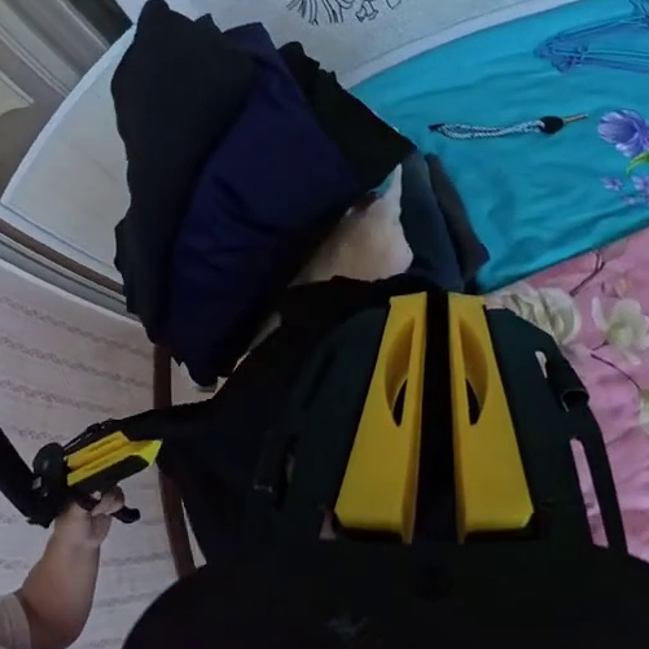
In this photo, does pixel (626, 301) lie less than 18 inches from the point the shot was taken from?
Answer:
Yep
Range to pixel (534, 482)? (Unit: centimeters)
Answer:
Somewhere near 5.8 centimeters.
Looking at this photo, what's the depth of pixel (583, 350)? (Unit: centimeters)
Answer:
The depth is 27.6 centimeters.
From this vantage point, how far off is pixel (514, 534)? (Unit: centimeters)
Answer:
It's about 5.4 centimeters away.
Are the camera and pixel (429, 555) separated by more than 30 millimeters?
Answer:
Yep
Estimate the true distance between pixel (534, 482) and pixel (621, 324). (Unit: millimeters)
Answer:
Around 308 millimeters, point to point.
